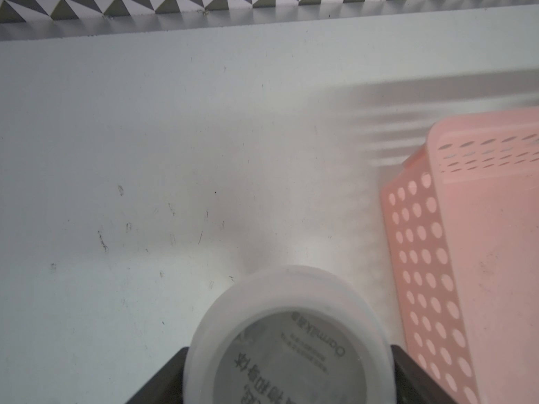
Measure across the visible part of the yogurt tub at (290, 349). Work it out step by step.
Physical size: about 6.8 cm
Edge pixels: (192, 339), (386, 339)
Size in pixels = 386 - 192 = 194 px
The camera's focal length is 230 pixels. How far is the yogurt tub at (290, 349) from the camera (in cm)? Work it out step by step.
Depth = focal length * physical size / size in pixels = 230 * 6.8 / 194 = 8.1 cm
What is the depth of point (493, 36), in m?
0.255
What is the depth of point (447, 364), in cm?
15.0
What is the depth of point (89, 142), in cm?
20.9
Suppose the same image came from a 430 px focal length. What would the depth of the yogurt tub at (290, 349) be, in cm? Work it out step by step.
Depth = focal length * physical size / size in pixels = 430 * 6.8 / 194 = 15.1 cm
